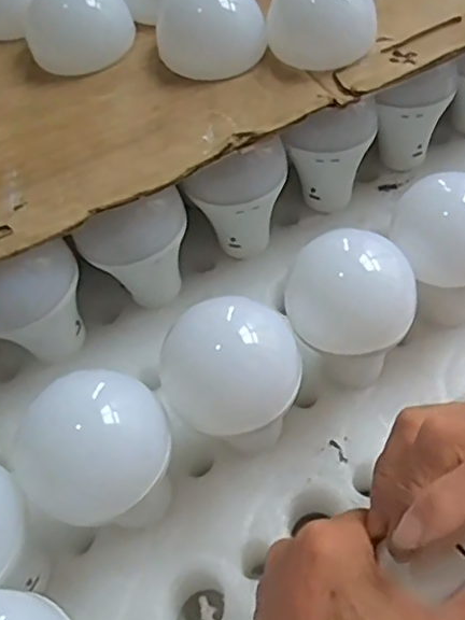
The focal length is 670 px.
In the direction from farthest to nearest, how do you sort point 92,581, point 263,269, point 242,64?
point 263,269 > point 242,64 > point 92,581

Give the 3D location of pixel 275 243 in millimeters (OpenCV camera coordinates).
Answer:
(30, -47, 468)

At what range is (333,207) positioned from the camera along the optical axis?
476 mm

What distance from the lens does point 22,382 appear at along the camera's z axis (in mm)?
429

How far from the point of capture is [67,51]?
40.6cm

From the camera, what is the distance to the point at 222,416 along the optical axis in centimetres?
30.9

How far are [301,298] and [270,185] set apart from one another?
10.7 centimetres

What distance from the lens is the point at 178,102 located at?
15.18 inches

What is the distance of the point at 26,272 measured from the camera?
1.208ft

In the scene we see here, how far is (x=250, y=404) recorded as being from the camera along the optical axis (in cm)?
31.2

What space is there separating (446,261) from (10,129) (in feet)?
0.830

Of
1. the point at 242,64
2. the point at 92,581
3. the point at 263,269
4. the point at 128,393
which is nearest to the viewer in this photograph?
the point at 128,393

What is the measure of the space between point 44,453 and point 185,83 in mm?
224

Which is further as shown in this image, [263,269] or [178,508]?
[263,269]

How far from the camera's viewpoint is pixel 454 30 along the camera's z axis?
39.0 cm

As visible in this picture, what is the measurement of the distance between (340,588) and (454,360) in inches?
7.12

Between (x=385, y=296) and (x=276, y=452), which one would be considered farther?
(x=276, y=452)

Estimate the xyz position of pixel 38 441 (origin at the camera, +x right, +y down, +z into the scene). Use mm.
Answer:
(-83, 56, 299)

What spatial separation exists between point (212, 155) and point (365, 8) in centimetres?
13.5

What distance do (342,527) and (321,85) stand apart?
24.5 centimetres

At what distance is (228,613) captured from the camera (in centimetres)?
33.3

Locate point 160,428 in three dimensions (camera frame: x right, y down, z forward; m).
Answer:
(-0.032, 0.053, 0.311)
